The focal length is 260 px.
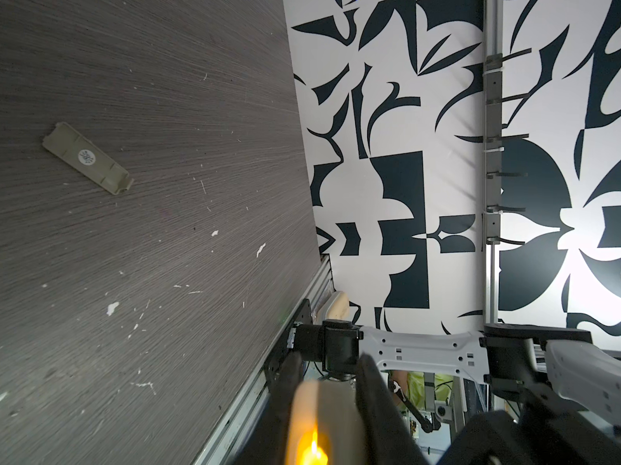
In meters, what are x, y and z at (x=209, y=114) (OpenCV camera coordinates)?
(-0.132, -0.146, 0.347)

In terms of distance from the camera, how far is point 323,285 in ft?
2.44

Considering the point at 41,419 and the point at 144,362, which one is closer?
the point at 41,419

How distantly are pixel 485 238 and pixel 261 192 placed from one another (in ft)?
1.81

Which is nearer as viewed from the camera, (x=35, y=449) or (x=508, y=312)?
(x=35, y=449)

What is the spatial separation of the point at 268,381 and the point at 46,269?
13.79 inches

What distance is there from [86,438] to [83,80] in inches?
10.22

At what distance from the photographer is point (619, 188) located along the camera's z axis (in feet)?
1.73

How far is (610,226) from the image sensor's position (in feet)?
1.81

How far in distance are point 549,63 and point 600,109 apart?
0.462 ft

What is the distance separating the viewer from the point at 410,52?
0.58 meters

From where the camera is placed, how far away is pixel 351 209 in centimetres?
73.8

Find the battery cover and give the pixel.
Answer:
(86, 159)

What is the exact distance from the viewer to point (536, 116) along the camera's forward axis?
0.54 metres

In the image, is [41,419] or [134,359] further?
[134,359]

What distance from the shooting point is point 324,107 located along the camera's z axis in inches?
26.76

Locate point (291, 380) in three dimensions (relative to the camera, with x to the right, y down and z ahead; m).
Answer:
(-0.005, 0.041, 0.079)

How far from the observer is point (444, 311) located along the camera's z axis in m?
0.74
